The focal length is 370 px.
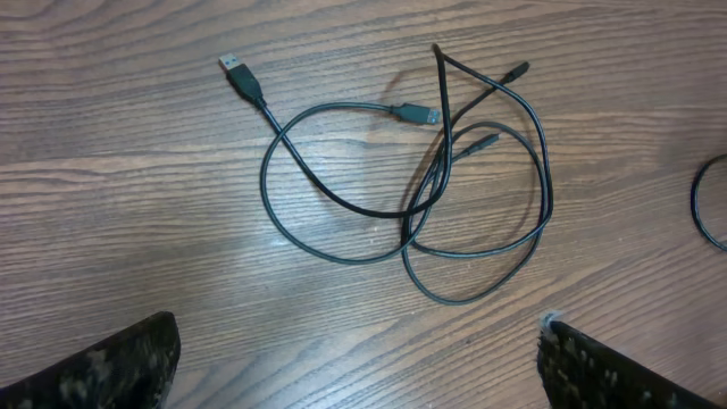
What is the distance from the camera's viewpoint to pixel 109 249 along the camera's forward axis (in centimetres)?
25.4

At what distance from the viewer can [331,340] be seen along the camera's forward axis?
0.298 meters

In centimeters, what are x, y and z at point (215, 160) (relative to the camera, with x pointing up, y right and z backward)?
(3.4, -11.3, -27.9)

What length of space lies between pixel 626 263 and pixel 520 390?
186mm

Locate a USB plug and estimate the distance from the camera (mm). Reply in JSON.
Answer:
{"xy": [235, 71], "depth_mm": 277}

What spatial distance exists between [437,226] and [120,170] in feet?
0.832

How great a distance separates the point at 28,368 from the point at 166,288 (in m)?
0.092

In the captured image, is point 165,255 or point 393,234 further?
point 393,234

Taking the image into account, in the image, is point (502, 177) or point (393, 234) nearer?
point (393, 234)

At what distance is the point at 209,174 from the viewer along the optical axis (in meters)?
0.277

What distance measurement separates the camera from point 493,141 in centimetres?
35.2

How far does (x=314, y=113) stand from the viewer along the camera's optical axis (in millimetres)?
305

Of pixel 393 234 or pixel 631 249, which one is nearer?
pixel 393 234

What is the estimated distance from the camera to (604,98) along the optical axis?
0.408m

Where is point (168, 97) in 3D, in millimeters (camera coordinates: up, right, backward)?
(80, -145, -272)

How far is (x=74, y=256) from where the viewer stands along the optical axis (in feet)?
0.813

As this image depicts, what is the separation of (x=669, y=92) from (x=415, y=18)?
1.114 ft

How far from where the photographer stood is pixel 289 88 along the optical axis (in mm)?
299
